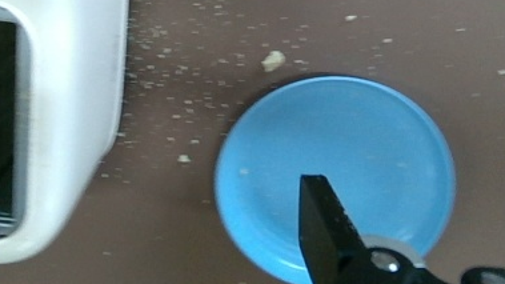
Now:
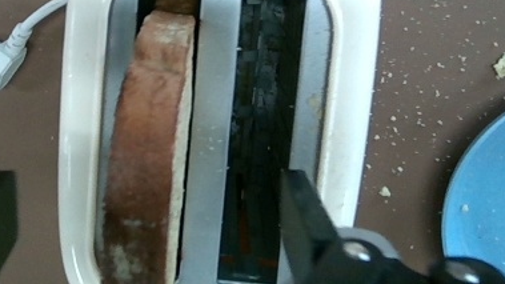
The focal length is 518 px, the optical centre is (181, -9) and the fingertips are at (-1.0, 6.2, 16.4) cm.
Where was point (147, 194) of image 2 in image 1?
out of view
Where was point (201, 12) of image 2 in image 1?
out of view
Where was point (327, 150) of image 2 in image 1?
[33, 128]
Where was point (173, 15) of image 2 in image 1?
out of view
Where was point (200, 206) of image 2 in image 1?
out of view
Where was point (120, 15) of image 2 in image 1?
out of view
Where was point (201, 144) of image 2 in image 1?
out of view
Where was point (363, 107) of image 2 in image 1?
[61, 100]
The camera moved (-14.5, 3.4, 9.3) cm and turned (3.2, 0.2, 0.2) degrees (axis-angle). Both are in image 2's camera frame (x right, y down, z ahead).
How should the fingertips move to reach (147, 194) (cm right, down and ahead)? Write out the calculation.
Match in image 1: out of view, so can't triangulate
Estimated depth ≈ 13.5 cm
Right of the camera = (x - centre x) × depth / focal length = (147 - 181) × 13.5 / 518 = -0.9 cm
Down from the camera = (y - centre y) × depth / focal length = (194 - (-9)) × 13.5 / 518 = 5.3 cm
Offset = (right, down, depth) - fingertips = (-0.9, 5.3, 13.5) - (-1.0, 6.2, 16.4) = (0.1, -0.9, -2.9) cm
Is that point where the fingertips would close? maybe
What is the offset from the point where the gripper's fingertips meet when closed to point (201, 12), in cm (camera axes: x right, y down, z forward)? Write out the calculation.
Match in image 1: out of view, so can't triangulate
Estimated depth ≈ 20.7 cm
Right of the camera = (x - centre x) × depth / focal length = (201 - 181) × 20.7 / 518 = 0.8 cm
Down from the camera = (y - centre y) × depth / focal length = (12 - (-9)) × 20.7 / 518 = 0.8 cm
Offset = (right, down, depth) - fingertips = (0.8, 0.8, 20.7) - (-1.0, 6.2, 16.4) = (1.8, -5.4, 4.3) cm
Is that point where the fingertips would close? no
